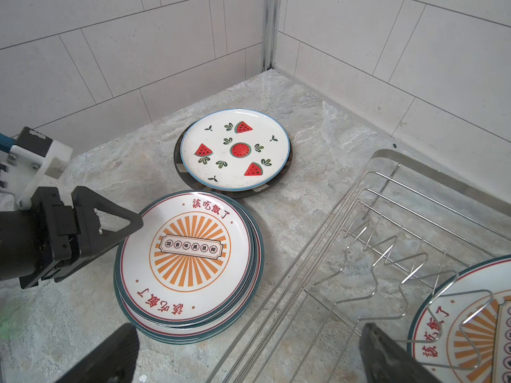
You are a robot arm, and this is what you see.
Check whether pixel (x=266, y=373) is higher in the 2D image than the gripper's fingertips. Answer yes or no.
No.
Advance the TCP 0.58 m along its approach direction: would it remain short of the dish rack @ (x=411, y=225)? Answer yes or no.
no
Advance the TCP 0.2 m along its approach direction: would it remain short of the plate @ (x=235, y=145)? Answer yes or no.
yes
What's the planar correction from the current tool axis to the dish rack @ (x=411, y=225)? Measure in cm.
It's 27.7 cm to the right and 10.4 cm down.
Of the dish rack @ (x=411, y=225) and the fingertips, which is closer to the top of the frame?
The dish rack @ (x=411, y=225) is nearer the top of the frame than the fingertips.
